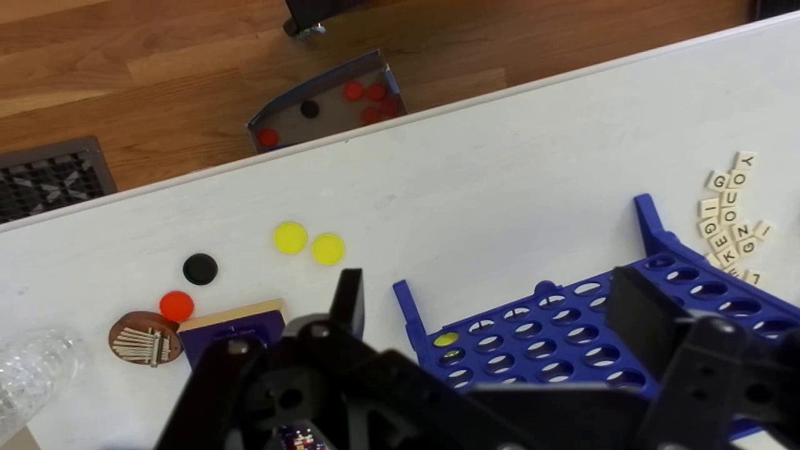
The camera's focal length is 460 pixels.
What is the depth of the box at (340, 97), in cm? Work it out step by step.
Real span ~ 27.1 cm
Endpoints: (247, 125), (395, 81)
Span in pixels = sqrt((395 - 247)**2 + (125 - 81)**2) = 154 px
Distance = focal length * real span / span in pixels = 460 * 27.1 / 154 = 80.9 cm
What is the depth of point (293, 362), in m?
0.111
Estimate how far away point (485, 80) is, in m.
1.031
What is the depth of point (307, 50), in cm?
100.1
